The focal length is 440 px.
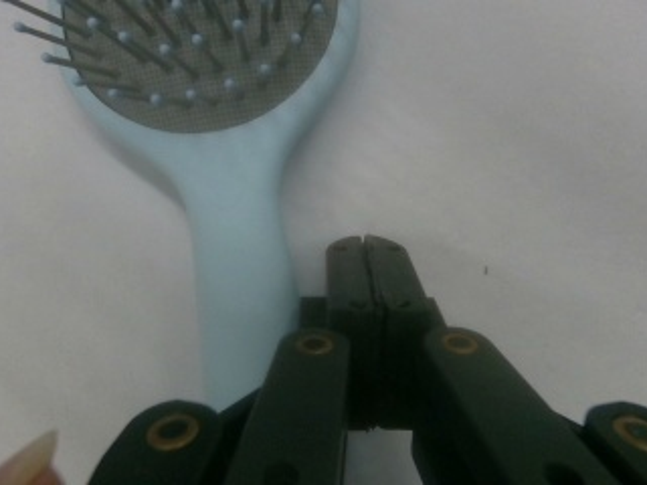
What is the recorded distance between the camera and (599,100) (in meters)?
0.117

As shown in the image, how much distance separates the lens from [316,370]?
6.4 cm

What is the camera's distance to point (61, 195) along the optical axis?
0.114 metres

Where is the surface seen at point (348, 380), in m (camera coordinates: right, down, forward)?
(0.004, 0.020, 0.064)

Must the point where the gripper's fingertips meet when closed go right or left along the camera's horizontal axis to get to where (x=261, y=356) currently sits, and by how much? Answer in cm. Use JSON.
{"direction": "left", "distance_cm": 2.1}

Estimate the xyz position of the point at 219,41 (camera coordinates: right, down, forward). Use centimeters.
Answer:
(-2.0, -3.8, 8.4)

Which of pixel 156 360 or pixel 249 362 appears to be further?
pixel 156 360

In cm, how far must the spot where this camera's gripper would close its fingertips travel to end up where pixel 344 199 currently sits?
1.8

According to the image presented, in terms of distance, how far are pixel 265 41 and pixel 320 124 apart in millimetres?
35

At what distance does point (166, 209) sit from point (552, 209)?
101 mm

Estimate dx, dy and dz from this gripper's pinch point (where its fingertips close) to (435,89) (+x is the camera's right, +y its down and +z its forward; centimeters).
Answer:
(2.1, -4.7, 0.4)

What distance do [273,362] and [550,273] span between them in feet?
0.270

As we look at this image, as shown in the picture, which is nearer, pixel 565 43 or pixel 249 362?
pixel 249 362

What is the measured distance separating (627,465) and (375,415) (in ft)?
0.131

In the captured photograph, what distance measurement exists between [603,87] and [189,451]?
5.13 inches

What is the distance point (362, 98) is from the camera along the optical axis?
0.116 metres

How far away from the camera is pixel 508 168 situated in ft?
0.378

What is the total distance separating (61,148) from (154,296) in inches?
1.83

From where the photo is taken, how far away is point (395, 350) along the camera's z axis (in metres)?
0.077

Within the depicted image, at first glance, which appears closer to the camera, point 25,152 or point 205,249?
point 205,249

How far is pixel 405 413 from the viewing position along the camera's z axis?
79 mm

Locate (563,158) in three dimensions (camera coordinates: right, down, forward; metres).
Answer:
(0.063, -0.022, 0.116)

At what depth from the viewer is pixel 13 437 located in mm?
111

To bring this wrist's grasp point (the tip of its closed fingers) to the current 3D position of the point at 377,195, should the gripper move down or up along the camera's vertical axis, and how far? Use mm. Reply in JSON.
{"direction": "up", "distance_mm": 19}

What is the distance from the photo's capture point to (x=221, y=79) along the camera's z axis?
0.085 metres
